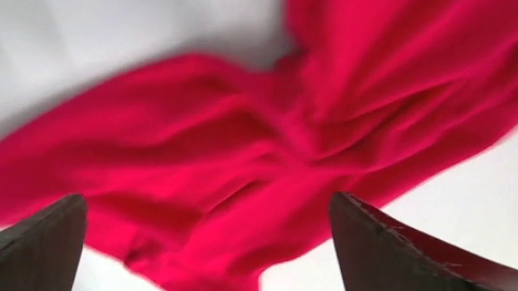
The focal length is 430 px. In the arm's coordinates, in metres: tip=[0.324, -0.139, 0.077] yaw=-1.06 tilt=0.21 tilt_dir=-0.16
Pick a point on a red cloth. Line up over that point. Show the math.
Red cloth: at (206, 163)
Going straight down, the gripper lands at: (190, 104)
Error right in the picture ≈ 0.005 m
Error up in the picture ≈ -0.027 m
Picture right, in the arm's axes = (cos(yaw), sin(yaw)) = (cos(-1.06), sin(-1.06)) = (0.489, -0.872)
Picture up, in the arm's axes = (-sin(yaw), cos(yaw)) = (0.872, 0.489)
Move = error right × picture right + error up × picture up = 0.005 × (0.489, -0.872) + (-0.027) × (0.872, 0.489) = (-0.021, -0.018) m
Target = tip + move = (0.324, -0.139) + (-0.021, -0.018) = (0.303, -0.157) m
Distance to move = √((-0.021)² + (-0.018)²) = 0.028 m
Lined up already (within 0.02 m)? 0.028 ≥ 0.02, so no
